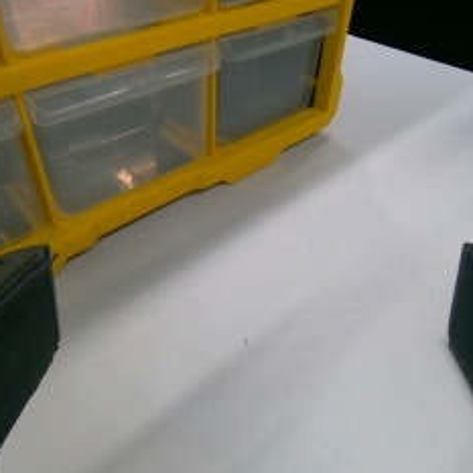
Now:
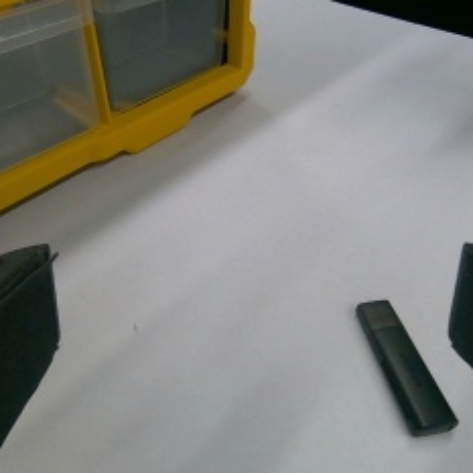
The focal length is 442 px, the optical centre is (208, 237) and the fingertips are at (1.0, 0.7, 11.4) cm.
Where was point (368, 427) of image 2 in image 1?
[468, 449]
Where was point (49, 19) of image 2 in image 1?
[186, 66]
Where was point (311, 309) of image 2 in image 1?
[405, 336]
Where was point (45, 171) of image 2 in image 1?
[157, 195]
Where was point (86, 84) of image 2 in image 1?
[198, 122]
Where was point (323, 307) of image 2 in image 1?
[417, 335]
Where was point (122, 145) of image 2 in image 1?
[221, 175]
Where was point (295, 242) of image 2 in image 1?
[385, 274]
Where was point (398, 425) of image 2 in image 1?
out of view
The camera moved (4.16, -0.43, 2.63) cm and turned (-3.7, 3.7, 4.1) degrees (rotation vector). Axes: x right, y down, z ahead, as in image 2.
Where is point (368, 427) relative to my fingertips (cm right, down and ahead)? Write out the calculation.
Match in image 1: (468, 449)
Lens distortion: small
Without the rotation = (468, 449) rotated by (3.7, -3.7, -4.1) degrees = (437, 392)
Disparity in x = 437 - 368 = 69 px
Pixels from centre = 437 - 208 = 229 px
Depth = (focal length * move right - pixels from centre * move ahead) / disparity = (442 * 4.16 - 229 * 2.63) / 69 = (1838.72 - 602.27) / 69 = 1236.45 / 69 = 17.9 cm
Right of the camera = (x - centre x) * depth / focal length = (368 - 208) * 17.9 / 442 = 6.5 cm
Down from the camera = (y - centre y) * depth / focal length = (427 - 237) * 17.9 / 442 = 7.7 cm
From the fingertips = (right, down, depth) - fingertips = (6.5, 7.7, 17.9) - (1.0, 0.7, 11.4) = (5.5, 7.0, 6.5) cm
Between the fingers? no
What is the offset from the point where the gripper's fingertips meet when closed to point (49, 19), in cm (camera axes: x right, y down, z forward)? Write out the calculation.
Match in image 1: (186, 66)
Lens distortion: small
Without the rotation = (186, 66) rotated by (3.7, -3.7, -4.1) degrees = (143, 34)
Disparity in x = 143 - 49 = 94 px
Pixels from centre = 143 - 208 = -65 px
Depth = (focal length * move right - pixels from centre * move ahead) / disparity = (442 * 4.16 - (-65) * 2.63) / 94 = (1838.72 - (-170.95)) / 94 = 2009.67 / 94 = 21.4 cm
Right of the camera = (x - centre x) * depth / focal length = (49 - 208) * 21.4 / 442 = -7.7 cm
Down from the camera = (y - centre y) * depth / focal length = (19 - 237) * 21.4 / 442 = -10.6 cm
From the fingertips = (right, down, depth) - fingertips = (-7.7, -10.6, 21.4) - (1.0, 0.7, 11.4) = (-8.7, -11.3, 10.0) cm
Between the fingers? no
